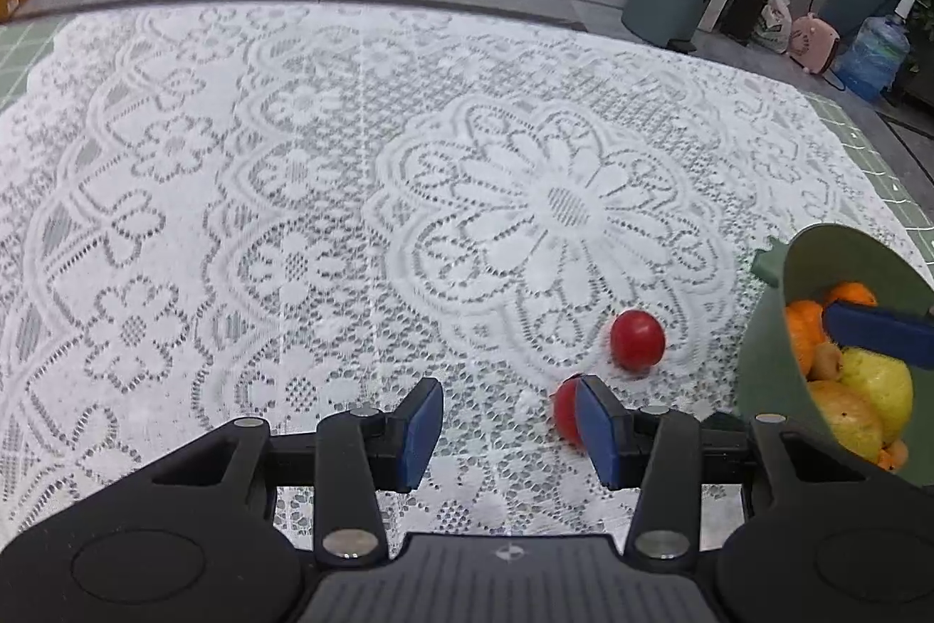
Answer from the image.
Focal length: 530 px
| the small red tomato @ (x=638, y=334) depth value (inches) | 10.9 |
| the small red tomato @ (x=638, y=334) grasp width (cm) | 3.0 |
